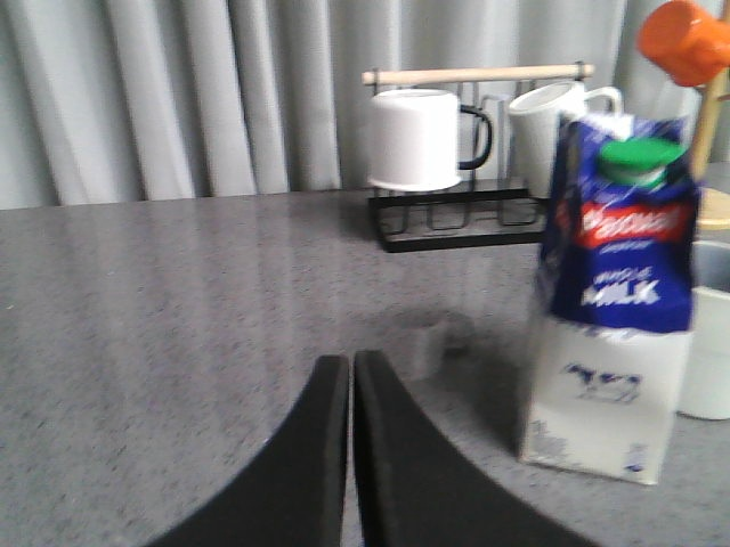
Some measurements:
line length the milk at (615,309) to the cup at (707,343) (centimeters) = 12.3
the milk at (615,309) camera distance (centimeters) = 27.5
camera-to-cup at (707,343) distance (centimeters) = 35.2
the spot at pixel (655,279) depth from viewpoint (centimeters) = 27.0
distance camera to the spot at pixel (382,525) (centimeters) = 6.5
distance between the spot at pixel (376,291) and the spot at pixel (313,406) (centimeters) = 42.7
